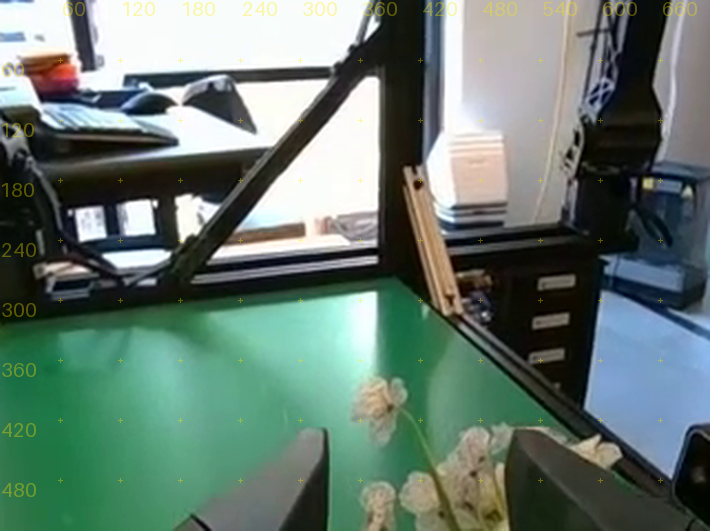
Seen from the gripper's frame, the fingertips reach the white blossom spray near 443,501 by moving three centimetres right, twelve centimetres down and eighteen centimetres forward.
